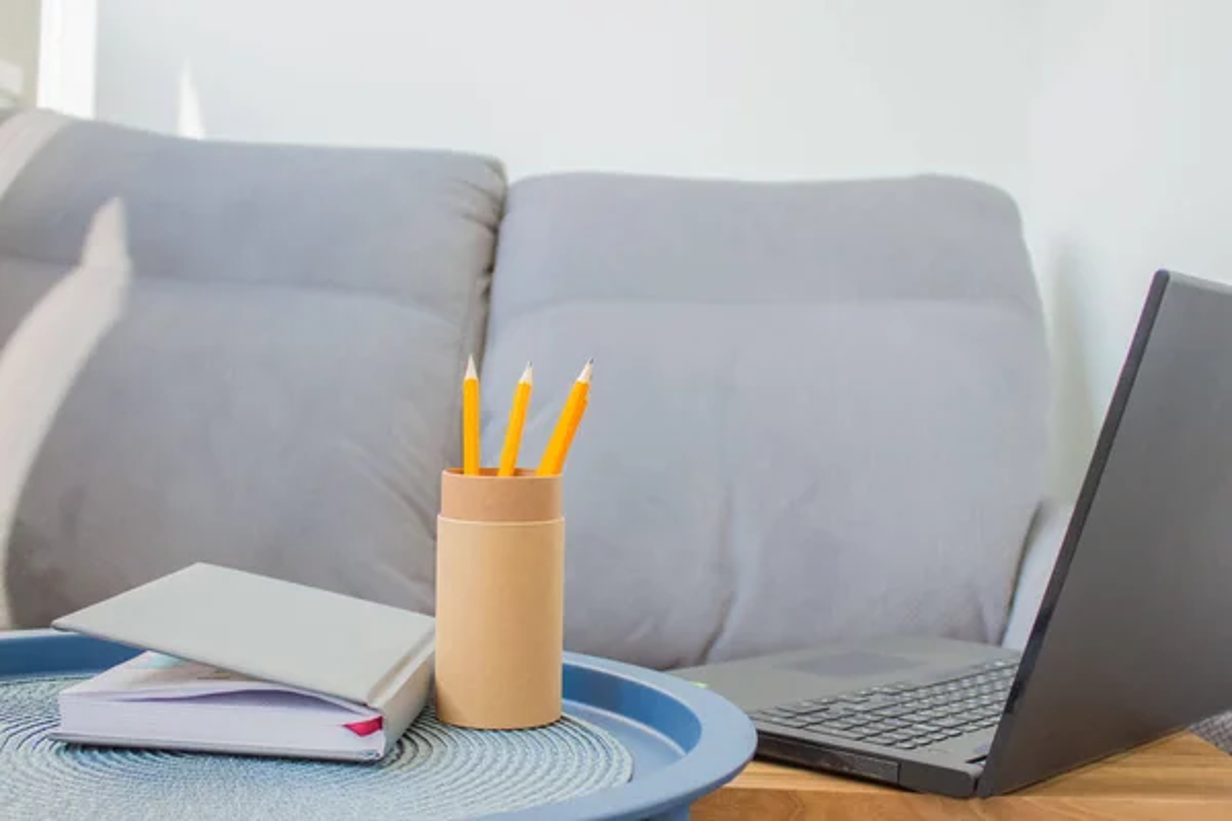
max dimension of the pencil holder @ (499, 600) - 13.9 centimetres
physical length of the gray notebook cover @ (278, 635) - 20.3 centimetres
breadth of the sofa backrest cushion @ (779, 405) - 58.3 centimetres
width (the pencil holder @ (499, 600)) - 6.9 centimetres
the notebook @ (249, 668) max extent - 18.9 centimetres
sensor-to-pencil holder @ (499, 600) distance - 104.1 centimetres
